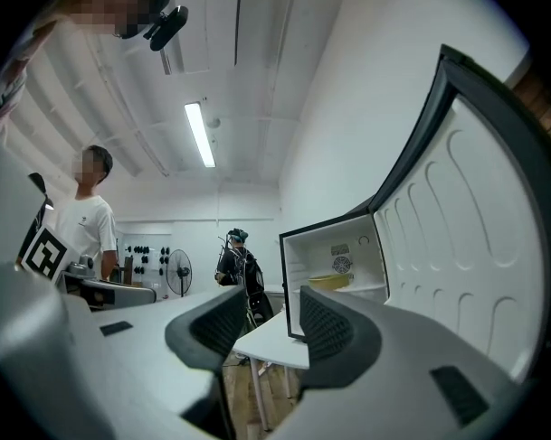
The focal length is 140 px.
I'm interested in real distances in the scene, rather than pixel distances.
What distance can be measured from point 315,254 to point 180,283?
90.61 inches

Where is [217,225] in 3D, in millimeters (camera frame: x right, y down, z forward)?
(-1246, 116, 2787)

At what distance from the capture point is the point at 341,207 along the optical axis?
3.409 ft

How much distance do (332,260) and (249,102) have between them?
2.10 m

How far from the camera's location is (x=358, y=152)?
0.79 m

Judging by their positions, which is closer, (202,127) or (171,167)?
(202,127)

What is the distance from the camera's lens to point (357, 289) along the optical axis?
0.39m

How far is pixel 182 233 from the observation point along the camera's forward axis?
2.58 metres

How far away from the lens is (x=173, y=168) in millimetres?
2604

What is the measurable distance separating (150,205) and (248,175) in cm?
252.4

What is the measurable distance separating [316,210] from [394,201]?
4.134 feet

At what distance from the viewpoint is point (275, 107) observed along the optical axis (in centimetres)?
155.2

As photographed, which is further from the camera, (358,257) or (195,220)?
(195,220)

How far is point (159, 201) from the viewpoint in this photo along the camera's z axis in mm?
2652

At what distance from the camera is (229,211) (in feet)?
9.61

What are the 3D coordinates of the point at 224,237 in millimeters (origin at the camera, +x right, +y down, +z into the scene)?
(-1063, 361, 2737)

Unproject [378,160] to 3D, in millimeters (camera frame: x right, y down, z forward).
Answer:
(597, -345, 646)

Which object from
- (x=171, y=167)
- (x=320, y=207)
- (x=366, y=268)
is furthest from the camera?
(x=171, y=167)

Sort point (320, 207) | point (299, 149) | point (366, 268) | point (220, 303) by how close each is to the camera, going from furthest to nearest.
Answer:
point (299, 149) → point (320, 207) → point (366, 268) → point (220, 303)

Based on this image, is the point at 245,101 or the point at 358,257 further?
the point at 245,101

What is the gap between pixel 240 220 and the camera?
2920mm

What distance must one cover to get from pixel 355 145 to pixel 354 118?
207 mm

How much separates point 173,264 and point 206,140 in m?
2.09
